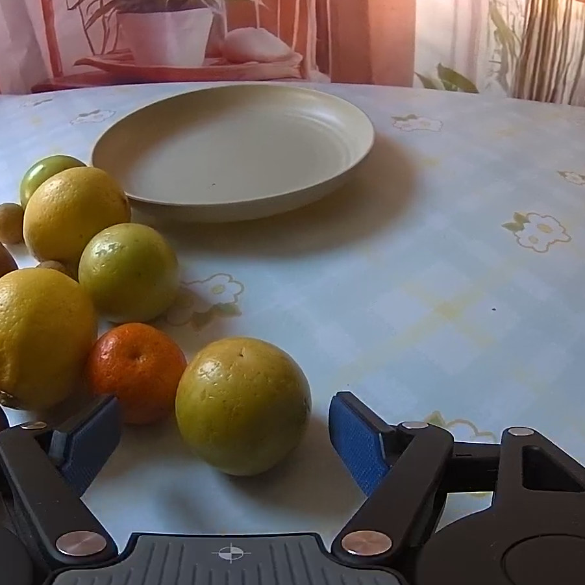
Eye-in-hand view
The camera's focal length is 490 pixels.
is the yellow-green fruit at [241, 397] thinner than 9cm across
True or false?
True
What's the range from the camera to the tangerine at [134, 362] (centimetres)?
~17.3cm
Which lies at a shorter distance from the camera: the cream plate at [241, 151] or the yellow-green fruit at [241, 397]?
The yellow-green fruit
